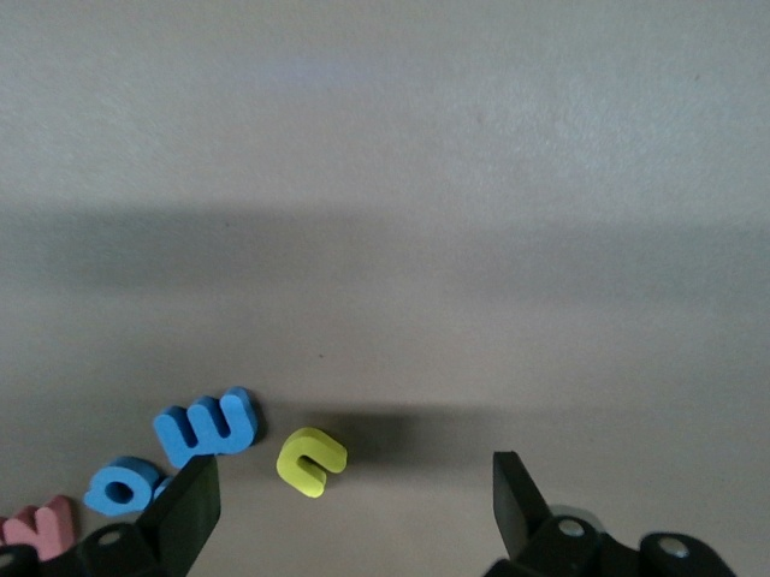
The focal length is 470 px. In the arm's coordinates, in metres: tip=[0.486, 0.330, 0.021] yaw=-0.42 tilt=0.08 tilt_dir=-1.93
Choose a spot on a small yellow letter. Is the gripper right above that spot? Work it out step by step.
Small yellow letter: at (313, 460)
Where the gripper would land: (360, 423)
Offset right in the image ≈ -0.020 m
Offset up in the image ≈ -0.017 m
Image right, in the arm's axes = (cos(yaw), sin(yaw)) = (cos(-0.42), sin(-0.42)) = (0.913, -0.408)
Image up, in the arm's axes = (-sin(yaw), cos(yaw)) = (0.408, 0.913)
Move = offset right × image right + offset up × image up = -0.020 × (0.913, -0.408) + (-0.017) × (0.408, 0.913) = (-0.025, -0.007) m
Target = tip + move = (0.486, 0.330) + (-0.025, -0.007) = (0.461, 0.323) m
Length of the move = √((-0.025)² + (-0.007)²) = 0.026 m
Lined up (within 0.02 m)? 0.026 ≥ 0.02, so no
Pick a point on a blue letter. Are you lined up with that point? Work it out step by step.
Blue letter: at (208, 428)
Where the gripper would land: (360, 423)
Offset right in the image ≈ -0.058 m
Offset up in the image ≈ 0.003 m
Image right, in the arm's axes = (cos(yaw), sin(yaw)) = (cos(-0.42), sin(-0.42)) = (0.913, -0.408)
Image up, in the arm's axes = (-sin(yaw), cos(yaw)) = (0.408, 0.913)
Move = offset right × image right + offset up × image up = -0.058 × (0.913, -0.408) + 0.003 × (0.408, 0.913) = (-0.052, 0.026) m
Target = tip + move = (0.486, 0.330) + (-0.052, 0.026) = (0.434, 0.356) m
Length of the move = √((-0.052)² + 0.026²) = 0.058 m
Lined up (within 0.02 m)? 0.058 ≥ 0.02, so no
